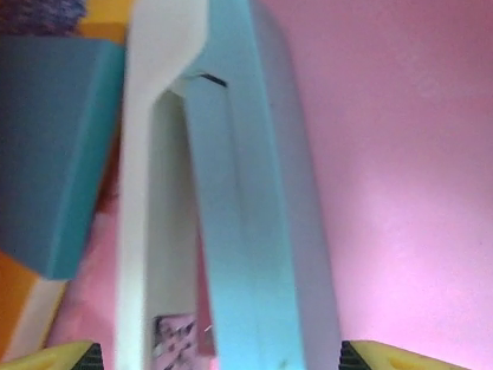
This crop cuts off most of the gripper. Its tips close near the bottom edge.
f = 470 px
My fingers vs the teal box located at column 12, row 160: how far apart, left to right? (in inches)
left by 3.3 in
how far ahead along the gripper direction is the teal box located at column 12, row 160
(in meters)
about 0.105 m
